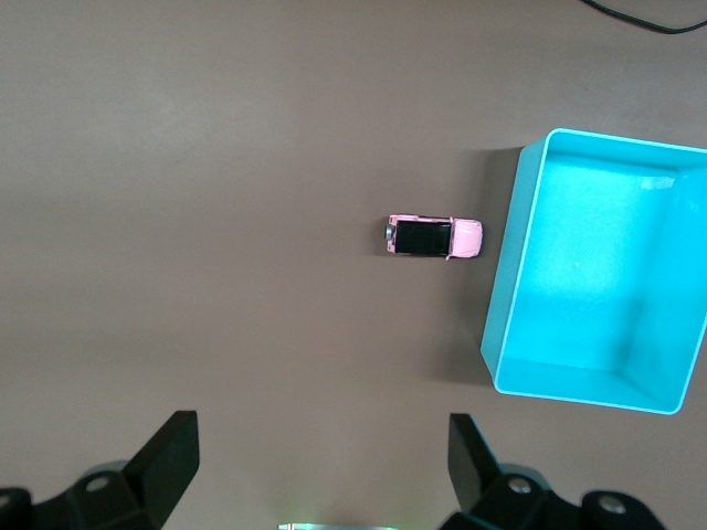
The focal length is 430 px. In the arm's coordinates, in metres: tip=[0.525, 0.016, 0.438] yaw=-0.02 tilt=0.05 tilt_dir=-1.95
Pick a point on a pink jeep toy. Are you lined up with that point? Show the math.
Pink jeep toy: pixel (432, 237)
Where the gripper would land: (350, 258)
Gap right in the image ≈ 0.106 m
Gap up in the image ≈ 0.033 m
Image right, in the arm's axes = (cos(yaw), sin(yaw)) = (cos(-0.02), sin(-0.02)) = (1.000, -0.020)
Image up, in the arm's axes = (-sin(yaw), cos(yaw)) = (0.020, 1.000)
Move = gap right × image right + gap up × image up = 0.106 × (1.000, -0.020) + 0.033 × (0.020, 1.000) = (0.107, 0.031) m
Target = tip + move = (0.525, 0.016) + (0.107, 0.031) = (0.632, 0.047) m
Distance to move = √(0.107² + 0.031²) = 0.111 m
Lined up (within 0.02 m)? 0.111 ≥ 0.02, so no
